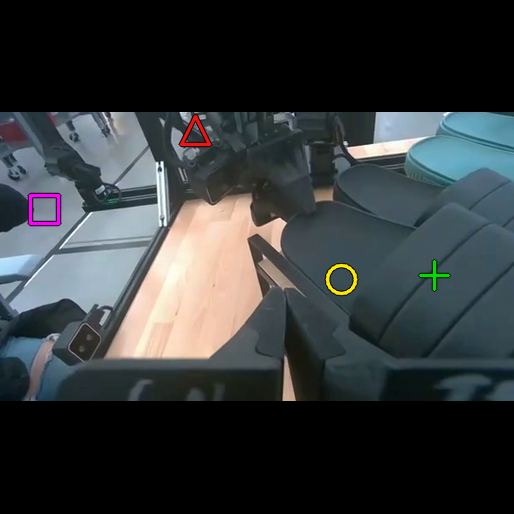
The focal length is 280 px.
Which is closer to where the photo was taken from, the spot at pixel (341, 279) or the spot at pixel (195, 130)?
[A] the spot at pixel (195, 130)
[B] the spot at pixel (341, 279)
[B] the spot at pixel (341, 279)
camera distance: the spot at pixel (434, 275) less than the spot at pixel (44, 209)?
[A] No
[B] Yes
[B] Yes
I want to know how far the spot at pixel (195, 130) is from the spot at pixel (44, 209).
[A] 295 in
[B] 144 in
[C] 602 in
[B] 144 in
